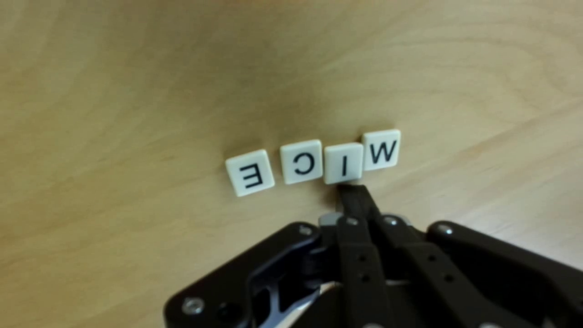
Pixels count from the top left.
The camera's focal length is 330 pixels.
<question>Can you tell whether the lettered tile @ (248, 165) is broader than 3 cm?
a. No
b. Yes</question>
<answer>a. No</answer>
